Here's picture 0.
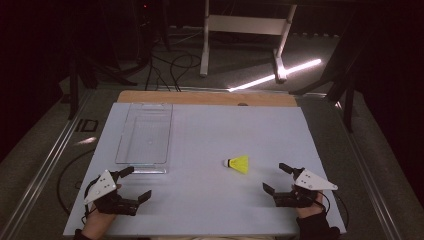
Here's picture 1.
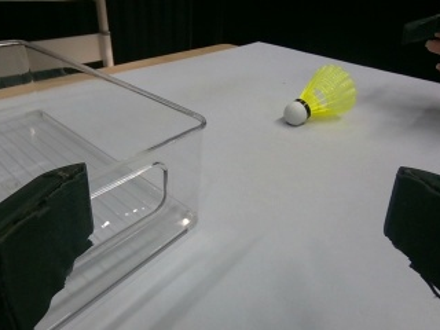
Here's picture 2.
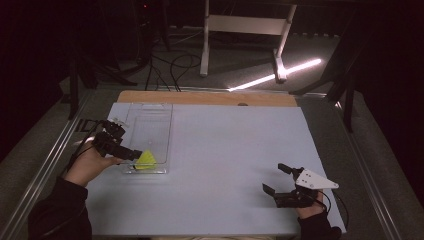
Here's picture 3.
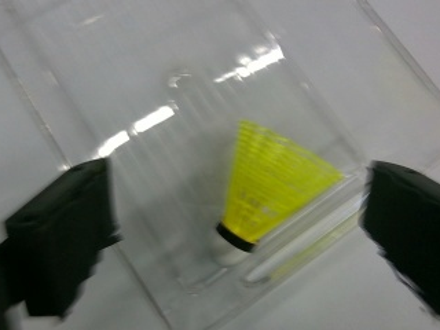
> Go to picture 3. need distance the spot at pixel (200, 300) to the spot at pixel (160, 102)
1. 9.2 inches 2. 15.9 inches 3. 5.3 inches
3
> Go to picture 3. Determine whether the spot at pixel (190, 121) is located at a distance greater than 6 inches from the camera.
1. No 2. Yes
2
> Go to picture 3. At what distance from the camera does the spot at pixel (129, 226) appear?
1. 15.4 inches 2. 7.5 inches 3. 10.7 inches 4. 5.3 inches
2
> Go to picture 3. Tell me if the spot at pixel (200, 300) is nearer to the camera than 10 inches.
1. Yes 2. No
1
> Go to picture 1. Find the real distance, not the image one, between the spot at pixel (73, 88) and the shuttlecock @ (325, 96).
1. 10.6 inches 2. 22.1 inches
1
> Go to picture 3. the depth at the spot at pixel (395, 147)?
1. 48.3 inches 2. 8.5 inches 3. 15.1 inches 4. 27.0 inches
2
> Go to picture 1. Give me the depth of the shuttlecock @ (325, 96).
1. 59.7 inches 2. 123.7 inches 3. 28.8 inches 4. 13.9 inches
4
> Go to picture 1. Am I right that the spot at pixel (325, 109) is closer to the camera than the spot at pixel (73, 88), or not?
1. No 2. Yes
1
